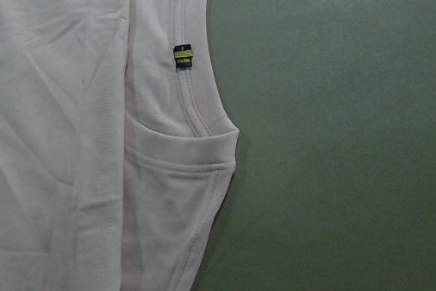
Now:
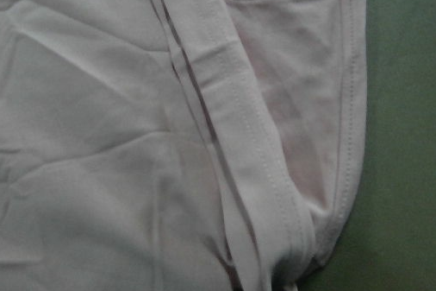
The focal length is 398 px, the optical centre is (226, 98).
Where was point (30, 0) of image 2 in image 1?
[0, 113]
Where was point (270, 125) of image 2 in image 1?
[116, 273]
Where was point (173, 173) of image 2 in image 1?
[38, 285]
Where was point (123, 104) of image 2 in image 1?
[26, 218]
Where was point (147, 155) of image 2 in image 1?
[27, 264]
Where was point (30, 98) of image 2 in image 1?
out of view
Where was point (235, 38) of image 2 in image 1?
[118, 196]
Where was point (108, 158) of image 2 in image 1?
[2, 256]
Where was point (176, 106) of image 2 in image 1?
[59, 233]
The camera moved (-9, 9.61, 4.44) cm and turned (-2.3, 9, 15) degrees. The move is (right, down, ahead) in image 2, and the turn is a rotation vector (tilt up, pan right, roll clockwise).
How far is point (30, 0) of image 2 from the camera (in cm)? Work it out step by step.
In image 1: (0, 113)
Lens distortion: small
Corrected for the turn = (0, 113) rotated by (2.3, -9, -15) degrees = (-78, 171)
Parallax in y = 171 - 0 = 171 px
Pixels from centre = 171 - 98 = 73 px
Depth = (focal length × move down - pixels from centre × move ahead) / parallax = (398 × 9.61 - 73 × 4.44) / 171 = (3824.78 - 324.12) / 171 = 3500.66 / 171 = 20.5 cm
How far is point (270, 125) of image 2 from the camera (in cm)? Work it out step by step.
In image 1: (116, 273)
Lens distortion: small
Corrected for the turn = (116, 273) rotated by (2.3, -9, -15) degrees = (98, 293)
Parallax in x = 98 - 270 = -172 px
Pixels from centre = 98 - 226 = -128 px
Depth = (focal length × move right - pixels from centre × move ahead) / parallax = (398 × (-9) - (-128) × 4.44) / (-172) = (-3582 - (-568.32)) / (-172) = -3013.68 / (-172) = 17.5 cm
